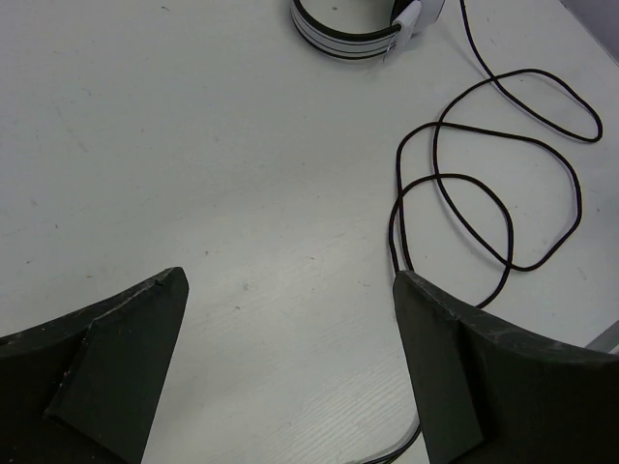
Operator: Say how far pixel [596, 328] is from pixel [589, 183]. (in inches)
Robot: approx. 7.2 in
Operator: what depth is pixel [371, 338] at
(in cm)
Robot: approx. 33.4 cm
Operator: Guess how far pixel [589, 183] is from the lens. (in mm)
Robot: approx. 462 mm
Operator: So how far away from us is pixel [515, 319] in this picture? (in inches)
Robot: approx. 14.6 in
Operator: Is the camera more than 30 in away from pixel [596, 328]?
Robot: no
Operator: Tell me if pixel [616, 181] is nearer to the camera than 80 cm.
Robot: yes
